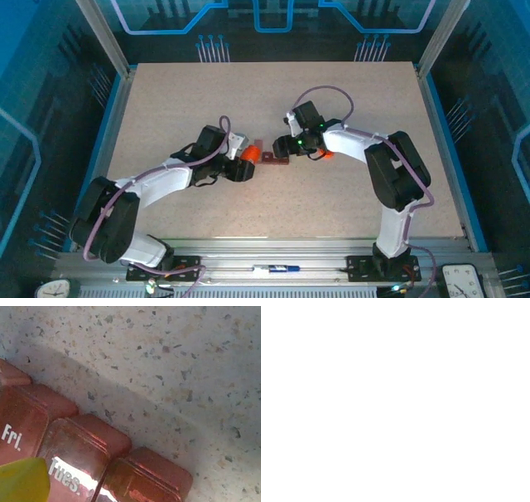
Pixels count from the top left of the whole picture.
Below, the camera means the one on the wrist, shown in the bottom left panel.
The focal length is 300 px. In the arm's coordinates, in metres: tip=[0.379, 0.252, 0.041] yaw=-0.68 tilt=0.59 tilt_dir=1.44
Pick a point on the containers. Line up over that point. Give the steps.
Containers: pixel (71, 468)
Where the gripper would land: (180, 449)
Error right in the image ≈ -0.037 m
Error up in the image ≈ -0.004 m
Image right, in the arm's axes = (cos(yaw), sin(yaw)) = (cos(-0.68), sin(-0.68)) = (0.778, -0.629)
Image up, in the arm's axes = (-sin(yaw), cos(yaw)) = (0.629, 0.778)
Move = error right × image right + error up × image up = -0.037 × (0.778, -0.629) + (-0.004) × (0.629, 0.778) = (-0.031, 0.020) m
Target = tip + move = (0.379, 0.252) + (-0.031, 0.020) = (0.348, 0.272) m
Length of the move = √((-0.031)² + 0.020²) = 0.037 m
Lined up before the move (within 0.02 m)? 0.037 ≥ 0.02, so no
